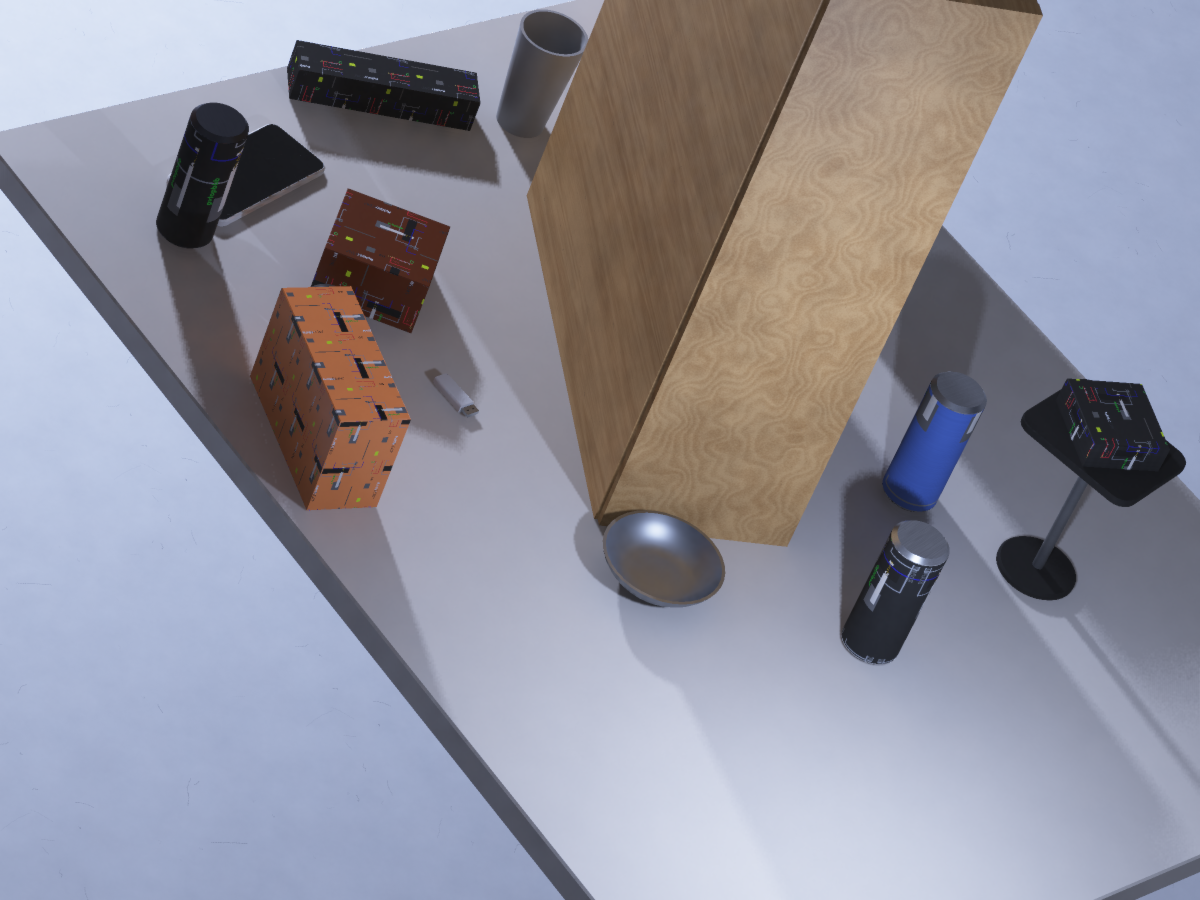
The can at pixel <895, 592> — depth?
3.88 metres
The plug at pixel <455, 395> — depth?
4.01 metres
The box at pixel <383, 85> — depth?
4.25 metres
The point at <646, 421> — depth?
3.88 metres
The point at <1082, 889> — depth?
3.83 metres
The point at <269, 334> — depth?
3.92 metres
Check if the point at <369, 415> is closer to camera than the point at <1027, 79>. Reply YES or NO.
YES
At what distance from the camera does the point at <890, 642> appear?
3.92 metres
